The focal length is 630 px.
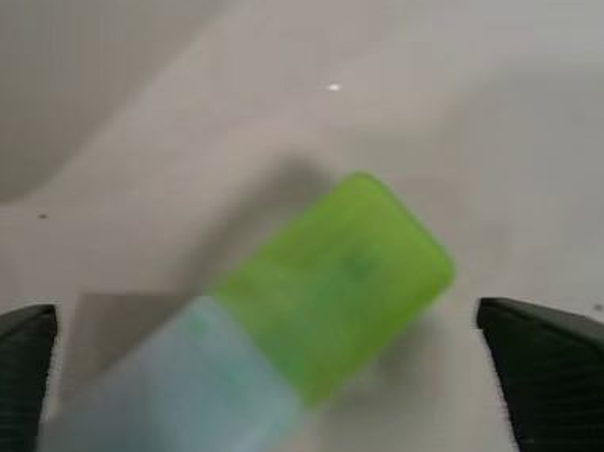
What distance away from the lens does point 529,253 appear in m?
0.123

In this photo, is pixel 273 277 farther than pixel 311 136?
No

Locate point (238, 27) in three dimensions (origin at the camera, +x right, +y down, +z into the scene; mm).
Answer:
(-13, -40, 129)

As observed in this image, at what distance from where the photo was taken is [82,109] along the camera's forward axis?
117mm

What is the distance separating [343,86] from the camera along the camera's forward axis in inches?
5.08

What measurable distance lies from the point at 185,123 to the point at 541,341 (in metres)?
0.073

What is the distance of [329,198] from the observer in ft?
0.341

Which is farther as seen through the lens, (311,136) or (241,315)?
(311,136)

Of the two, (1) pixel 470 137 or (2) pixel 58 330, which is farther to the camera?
(1) pixel 470 137

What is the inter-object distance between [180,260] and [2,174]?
0.037 meters

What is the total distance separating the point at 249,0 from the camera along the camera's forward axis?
0.430 ft

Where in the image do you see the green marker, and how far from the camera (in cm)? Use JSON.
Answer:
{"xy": [244, 368], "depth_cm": 9.4}

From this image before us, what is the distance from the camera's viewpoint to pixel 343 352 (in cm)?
9.8

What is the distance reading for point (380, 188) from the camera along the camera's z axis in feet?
0.350

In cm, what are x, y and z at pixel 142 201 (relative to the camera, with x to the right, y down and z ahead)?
(-3.0, -0.5, 11.5)

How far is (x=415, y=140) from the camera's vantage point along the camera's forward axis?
5.05 inches
